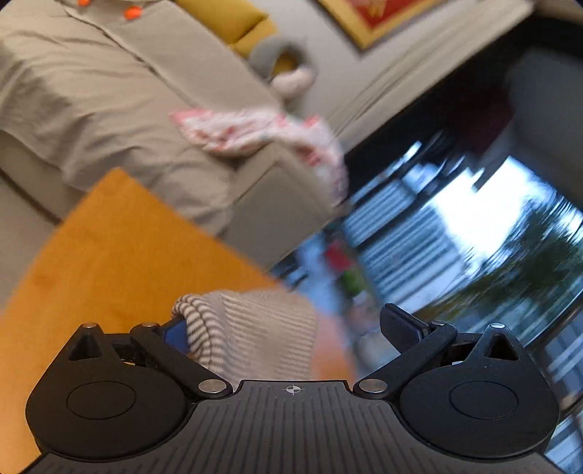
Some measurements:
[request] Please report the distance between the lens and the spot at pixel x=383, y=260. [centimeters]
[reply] 285.4
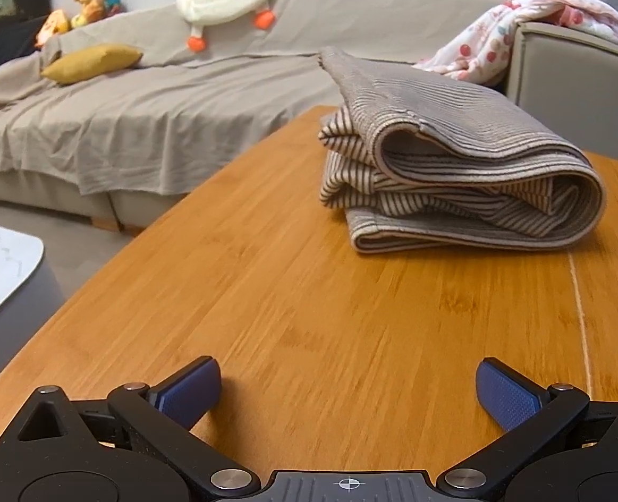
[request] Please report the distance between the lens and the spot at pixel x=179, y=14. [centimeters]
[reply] 131.5
